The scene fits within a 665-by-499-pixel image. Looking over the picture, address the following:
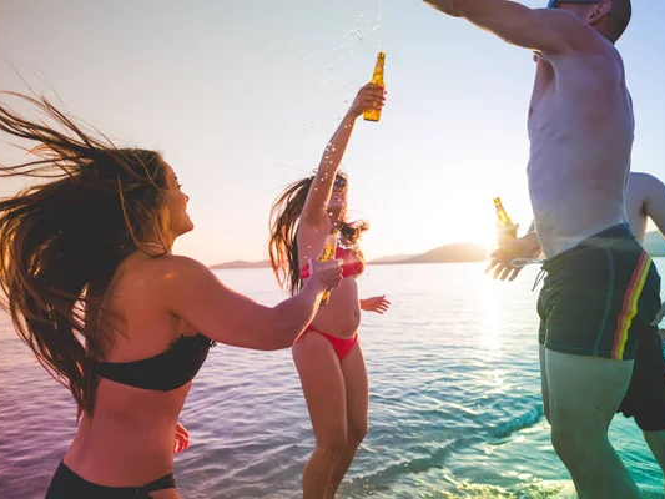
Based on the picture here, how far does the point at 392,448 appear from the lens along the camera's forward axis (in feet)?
18.7

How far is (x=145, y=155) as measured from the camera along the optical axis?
233 cm

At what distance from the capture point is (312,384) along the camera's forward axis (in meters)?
3.46

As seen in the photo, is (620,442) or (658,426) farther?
(620,442)

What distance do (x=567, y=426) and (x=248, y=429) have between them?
5.27 m

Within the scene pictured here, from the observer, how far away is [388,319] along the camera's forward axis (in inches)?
794

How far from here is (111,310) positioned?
1.96 metres

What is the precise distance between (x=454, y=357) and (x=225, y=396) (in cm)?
581

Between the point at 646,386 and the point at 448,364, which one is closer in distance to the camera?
the point at 646,386

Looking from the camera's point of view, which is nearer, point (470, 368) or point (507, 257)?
point (507, 257)

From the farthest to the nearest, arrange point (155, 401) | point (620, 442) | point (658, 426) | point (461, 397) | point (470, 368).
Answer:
1. point (470, 368)
2. point (461, 397)
3. point (620, 442)
4. point (658, 426)
5. point (155, 401)

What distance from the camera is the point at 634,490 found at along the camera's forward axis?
2.04 meters

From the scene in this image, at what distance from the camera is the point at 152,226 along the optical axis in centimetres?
219

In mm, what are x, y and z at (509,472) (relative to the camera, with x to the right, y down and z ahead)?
(1832, 2304, 4876)

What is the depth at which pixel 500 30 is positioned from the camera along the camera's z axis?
2.29 meters

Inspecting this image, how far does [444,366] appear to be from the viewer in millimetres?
10548

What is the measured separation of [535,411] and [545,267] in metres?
5.48

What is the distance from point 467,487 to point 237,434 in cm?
319

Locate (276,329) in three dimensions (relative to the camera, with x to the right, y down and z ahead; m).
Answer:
(-0.25, 0.36, 2.10)

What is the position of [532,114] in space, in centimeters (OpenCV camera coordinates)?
(114, -77, 270)

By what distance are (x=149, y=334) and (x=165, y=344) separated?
0.26 ft

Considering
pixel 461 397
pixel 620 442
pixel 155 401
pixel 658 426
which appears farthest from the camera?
pixel 461 397

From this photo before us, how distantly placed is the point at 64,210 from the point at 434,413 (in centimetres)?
630
